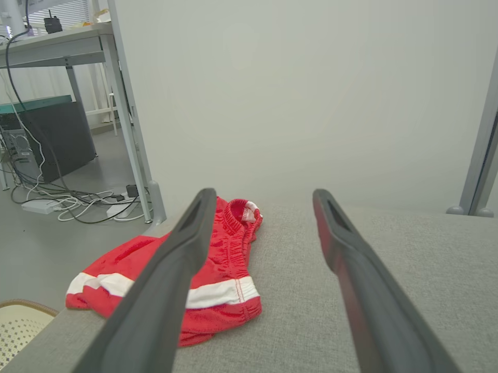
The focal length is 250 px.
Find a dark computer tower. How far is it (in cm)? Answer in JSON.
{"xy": [56, 119], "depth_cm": 162.0}
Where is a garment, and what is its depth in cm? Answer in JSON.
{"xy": [224, 298], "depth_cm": 23.0}
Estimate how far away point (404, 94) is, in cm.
60.2
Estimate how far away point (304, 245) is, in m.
0.34
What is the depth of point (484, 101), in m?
0.57
